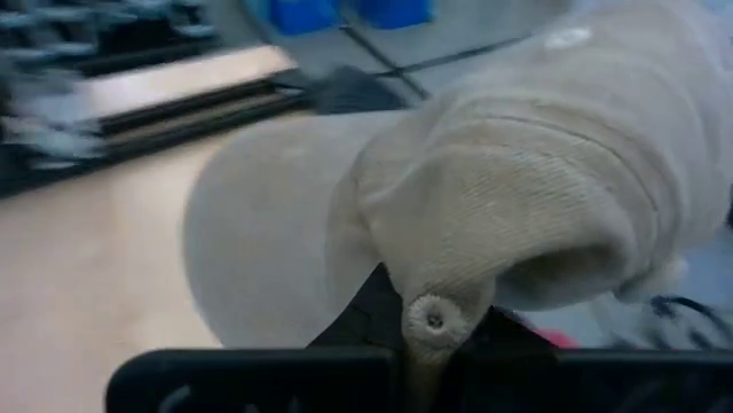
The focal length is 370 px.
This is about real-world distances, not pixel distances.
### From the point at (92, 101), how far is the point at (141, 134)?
~9.1 centimeters

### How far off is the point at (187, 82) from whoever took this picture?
Depth: 54.2 centimeters.

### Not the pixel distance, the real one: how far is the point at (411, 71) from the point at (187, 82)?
My estimate is 186.9 centimeters.

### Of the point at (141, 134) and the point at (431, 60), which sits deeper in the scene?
Probably the point at (431, 60).

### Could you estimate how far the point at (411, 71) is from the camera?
Looks like 222.3 centimeters.

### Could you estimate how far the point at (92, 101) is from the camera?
Approximately 48.3 centimeters.

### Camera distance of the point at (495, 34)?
Approximately 262.3 centimeters.

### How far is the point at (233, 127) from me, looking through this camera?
About 51.1 centimeters from the camera.

